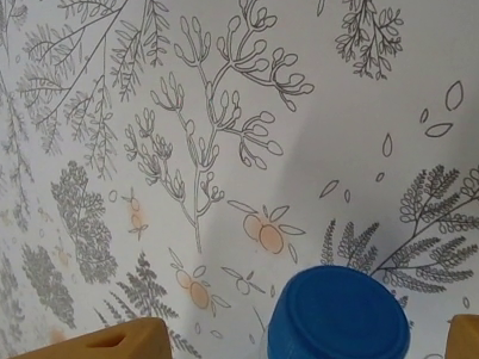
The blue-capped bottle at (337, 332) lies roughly 1.1 centimetres from the fingertips.
